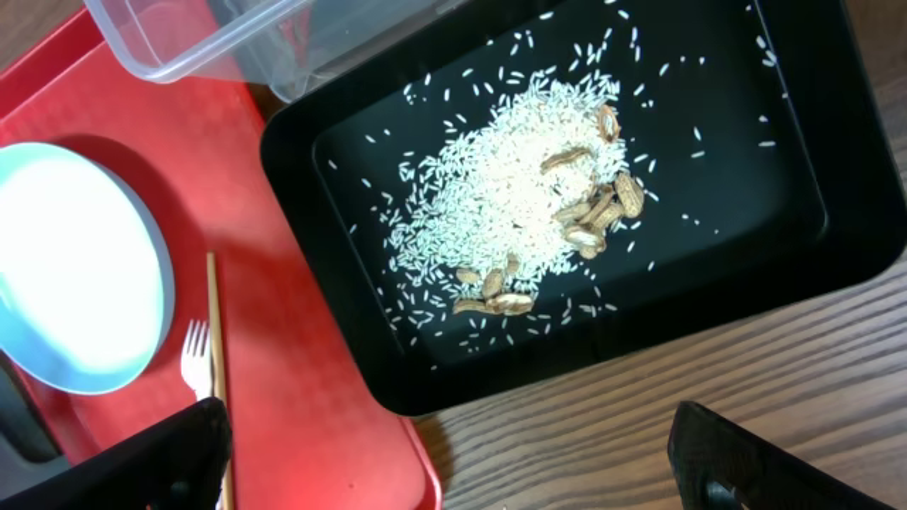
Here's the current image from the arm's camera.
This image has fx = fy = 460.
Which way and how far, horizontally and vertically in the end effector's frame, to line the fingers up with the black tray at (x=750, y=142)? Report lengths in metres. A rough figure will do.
right 0.15 m, then up 0.03 m

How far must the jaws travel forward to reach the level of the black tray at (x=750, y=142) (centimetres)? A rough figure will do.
roughly 16 cm

